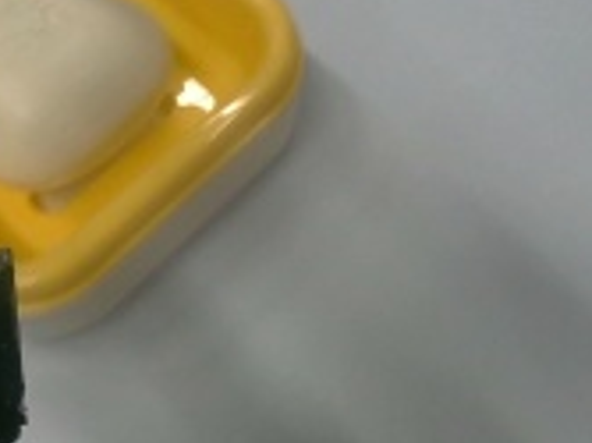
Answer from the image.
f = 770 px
Q: Point to the dish, then give the depth in cm.
A: (218,161), 16.0 centimetres
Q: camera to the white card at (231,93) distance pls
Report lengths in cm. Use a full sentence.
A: I'd need a view that shows the white card, and this one doesn't.
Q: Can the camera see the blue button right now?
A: No.
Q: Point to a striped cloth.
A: The camera can't see the striped cloth from here.
